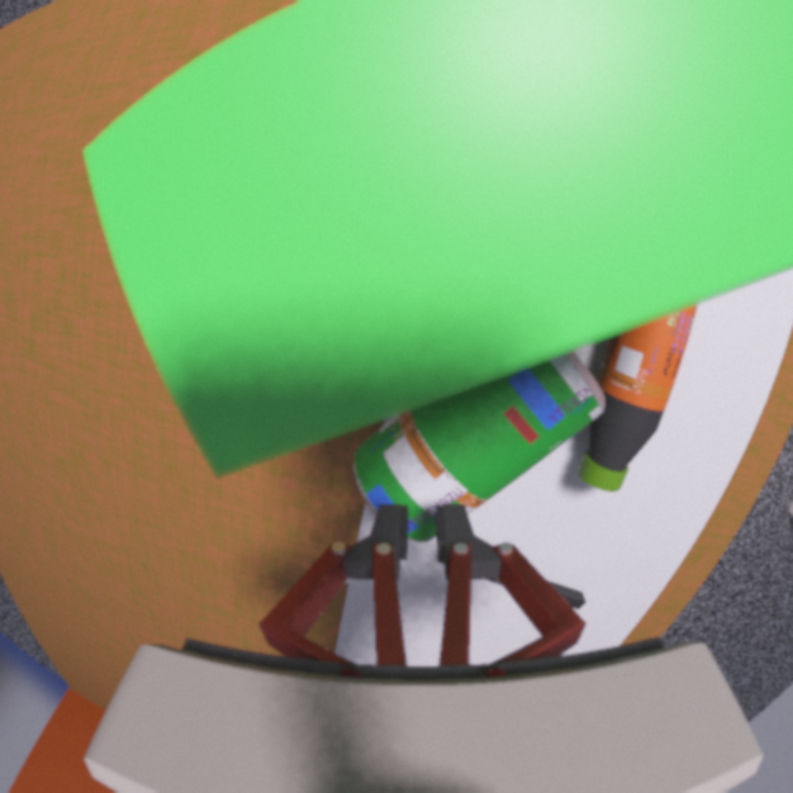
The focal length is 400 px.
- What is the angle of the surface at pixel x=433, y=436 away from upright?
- 50°
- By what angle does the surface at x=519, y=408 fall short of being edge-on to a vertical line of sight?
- 75°
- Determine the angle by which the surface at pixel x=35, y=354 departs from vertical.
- 90°
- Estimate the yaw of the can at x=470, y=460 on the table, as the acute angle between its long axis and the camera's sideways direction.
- 44°
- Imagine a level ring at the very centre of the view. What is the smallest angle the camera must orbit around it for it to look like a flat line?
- 70°
